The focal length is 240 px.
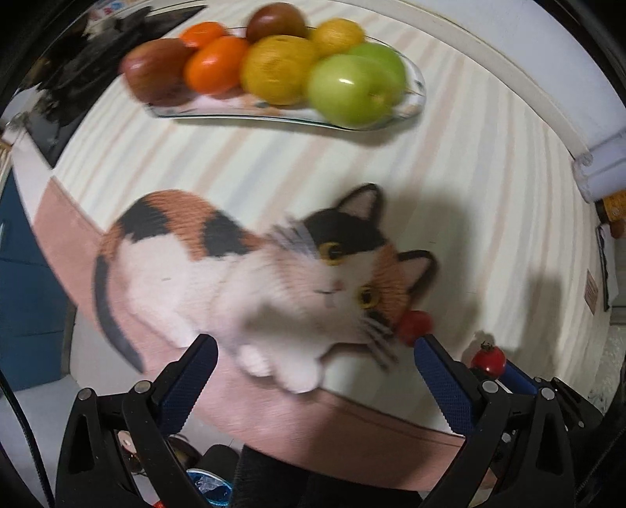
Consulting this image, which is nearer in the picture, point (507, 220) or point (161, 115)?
point (161, 115)

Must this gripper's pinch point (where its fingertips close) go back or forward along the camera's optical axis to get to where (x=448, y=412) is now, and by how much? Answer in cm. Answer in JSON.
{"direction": "back", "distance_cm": 6.4}

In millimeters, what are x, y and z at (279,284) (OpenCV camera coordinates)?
(-24, 13, 163)

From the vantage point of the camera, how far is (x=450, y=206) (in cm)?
17.4

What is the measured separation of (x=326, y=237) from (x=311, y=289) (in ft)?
0.12

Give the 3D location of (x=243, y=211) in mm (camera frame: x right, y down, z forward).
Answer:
(-52, -40, 168)

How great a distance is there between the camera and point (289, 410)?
15.4cm

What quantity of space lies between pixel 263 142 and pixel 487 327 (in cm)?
24.7

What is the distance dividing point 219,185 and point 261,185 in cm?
3.5

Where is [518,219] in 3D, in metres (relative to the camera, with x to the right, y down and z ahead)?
(0.208, -0.048, 0.176)

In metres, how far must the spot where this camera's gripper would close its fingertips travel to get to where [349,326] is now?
0.04

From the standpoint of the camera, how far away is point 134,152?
0.17 metres

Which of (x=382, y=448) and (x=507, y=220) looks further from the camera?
(x=507, y=220)

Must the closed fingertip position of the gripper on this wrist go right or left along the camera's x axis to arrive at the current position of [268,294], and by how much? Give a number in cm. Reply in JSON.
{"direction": "left", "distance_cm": 3.2}

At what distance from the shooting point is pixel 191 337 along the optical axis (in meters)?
0.16

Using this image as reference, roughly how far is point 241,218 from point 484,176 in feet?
0.74

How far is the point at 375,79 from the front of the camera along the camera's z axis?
0.356 feet

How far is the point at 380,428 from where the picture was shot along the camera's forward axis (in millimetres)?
155

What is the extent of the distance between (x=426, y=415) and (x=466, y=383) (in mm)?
131

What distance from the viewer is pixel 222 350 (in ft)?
0.52

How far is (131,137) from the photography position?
6.78 inches

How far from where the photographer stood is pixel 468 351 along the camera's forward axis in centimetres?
16.3

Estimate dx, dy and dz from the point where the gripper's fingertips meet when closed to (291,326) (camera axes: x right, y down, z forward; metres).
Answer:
(-0.016, 0.007, 0.030)

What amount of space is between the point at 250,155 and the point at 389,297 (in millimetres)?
152
